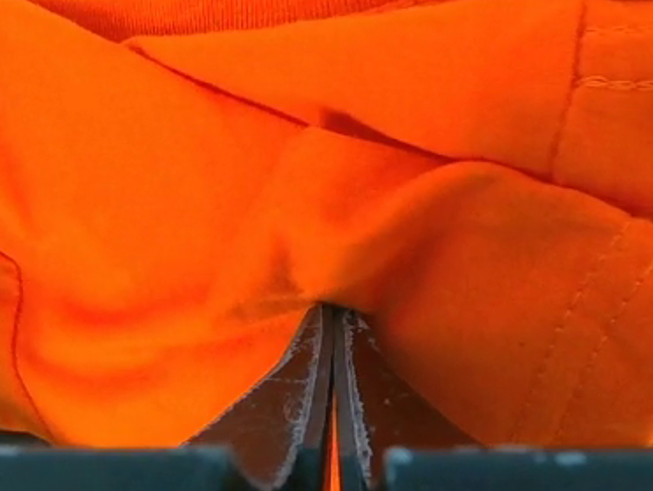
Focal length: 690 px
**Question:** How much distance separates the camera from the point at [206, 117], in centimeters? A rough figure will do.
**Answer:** The camera is 14 centimeters from the point at [206, 117].

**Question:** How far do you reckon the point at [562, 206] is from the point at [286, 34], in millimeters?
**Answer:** I'd say 60 millimeters.

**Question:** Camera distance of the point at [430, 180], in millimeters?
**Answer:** It's roughly 120 millimeters from the lens.

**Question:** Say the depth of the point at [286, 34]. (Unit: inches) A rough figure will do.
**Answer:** 5 inches.

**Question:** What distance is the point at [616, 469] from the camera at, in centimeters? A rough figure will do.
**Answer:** Close to 3 centimeters.

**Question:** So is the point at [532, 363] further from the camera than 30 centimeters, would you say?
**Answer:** No.

